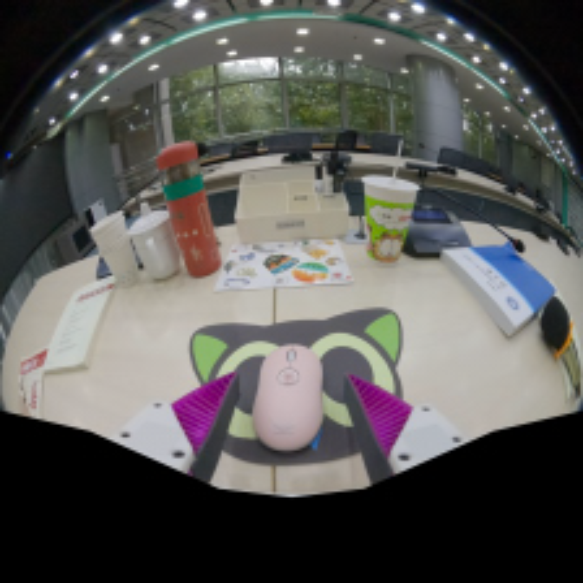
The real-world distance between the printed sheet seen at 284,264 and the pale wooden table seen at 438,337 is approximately 25.8 centimeters.
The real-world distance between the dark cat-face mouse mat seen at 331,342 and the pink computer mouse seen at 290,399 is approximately 9.8 centimeters.
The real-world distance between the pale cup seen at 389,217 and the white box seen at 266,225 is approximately 22.4 centimeters.
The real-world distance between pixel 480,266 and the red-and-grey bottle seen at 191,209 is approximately 48.6 centimeters.
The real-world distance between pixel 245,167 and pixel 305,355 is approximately 153.2 centimeters.
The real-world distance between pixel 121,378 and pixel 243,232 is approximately 33.3 centimeters.
